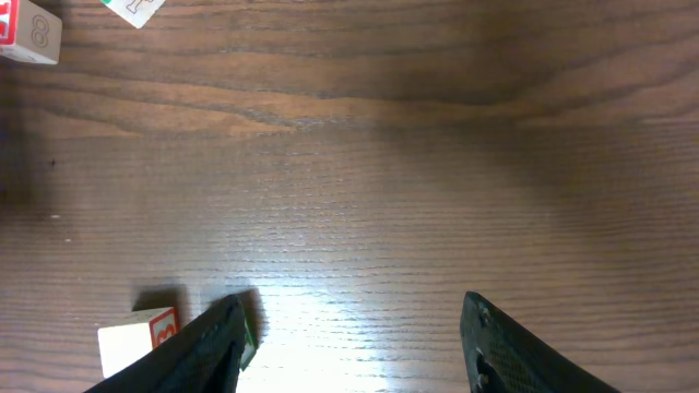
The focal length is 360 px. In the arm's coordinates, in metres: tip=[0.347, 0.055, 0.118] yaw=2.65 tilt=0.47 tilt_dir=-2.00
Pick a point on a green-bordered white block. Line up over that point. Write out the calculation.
Green-bordered white block: pixel (137, 18)
Going straight down, the gripper lands at: (353, 258)
Error right in the picture: about -0.138 m
Error up in the picture: about 0.153 m
Picture right, in the arm's axes = (cos(yaw), sin(yaw)) = (cos(2.65), sin(2.65)) = (-0.882, 0.472)
Picture up, in the arm's axes = (-sin(yaw), cos(yaw)) = (-0.472, -0.882)
Move = error right * picture right + error up * picture up = -0.138 * (-0.882, 0.472) + 0.153 * (-0.472, -0.882) = (0.050, -0.200) m
Goal = tip + move = (0.347, 0.055) + (0.050, -0.200) = (0.397, -0.145) m
Length of the move = sqrt(0.050^2 + (-0.200)^2) = 0.206 m
Already lined up (within 0.02 m)? 0.206 >= 0.02, so no
